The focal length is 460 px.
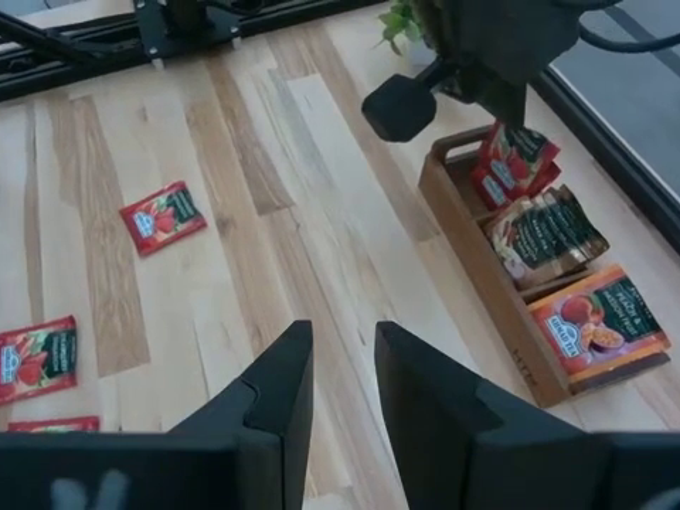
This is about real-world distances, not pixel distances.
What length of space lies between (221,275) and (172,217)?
8.7cm

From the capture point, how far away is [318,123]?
53.3 centimetres

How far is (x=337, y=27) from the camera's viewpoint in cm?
62.5

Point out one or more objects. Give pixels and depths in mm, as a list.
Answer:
- orange packet [595, 319]: 355 mm

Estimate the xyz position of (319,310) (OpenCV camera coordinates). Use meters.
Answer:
(-0.019, 0.051, 0.416)

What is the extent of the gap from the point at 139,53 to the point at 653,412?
0.664m

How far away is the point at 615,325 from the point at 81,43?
0.646 metres

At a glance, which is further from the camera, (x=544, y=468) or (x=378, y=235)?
(x=378, y=235)

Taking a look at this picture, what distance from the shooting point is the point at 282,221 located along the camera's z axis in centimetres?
46.4

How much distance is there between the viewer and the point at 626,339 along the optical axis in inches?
13.51

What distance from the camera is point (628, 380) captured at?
0.393m

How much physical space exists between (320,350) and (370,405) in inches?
2.42

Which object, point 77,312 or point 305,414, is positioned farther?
point 77,312

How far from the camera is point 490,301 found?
1.343 ft

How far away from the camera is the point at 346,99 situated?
55.4 cm

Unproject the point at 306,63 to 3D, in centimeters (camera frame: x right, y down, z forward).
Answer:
(-4.4, -24.6, 58.8)

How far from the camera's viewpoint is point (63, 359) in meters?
0.381

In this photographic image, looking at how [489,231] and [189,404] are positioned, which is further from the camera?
[489,231]
